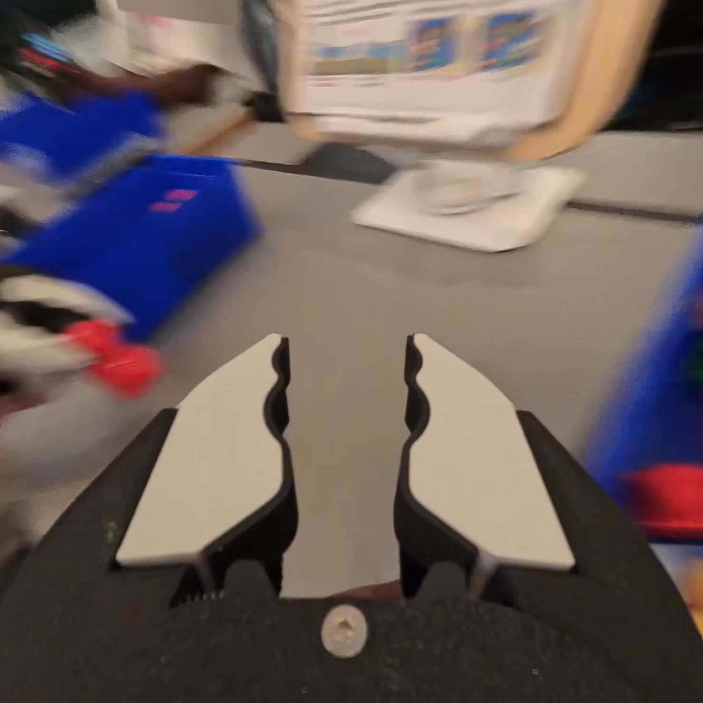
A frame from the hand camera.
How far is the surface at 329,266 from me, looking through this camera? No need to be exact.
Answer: About 48cm from the camera.
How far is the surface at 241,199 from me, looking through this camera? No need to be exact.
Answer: About 53cm from the camera.
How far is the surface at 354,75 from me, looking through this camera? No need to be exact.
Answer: About 39cm from the camera.
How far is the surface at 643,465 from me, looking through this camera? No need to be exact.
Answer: About 24cm from the camera.
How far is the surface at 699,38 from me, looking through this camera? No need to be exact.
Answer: About 126cm from the camera.
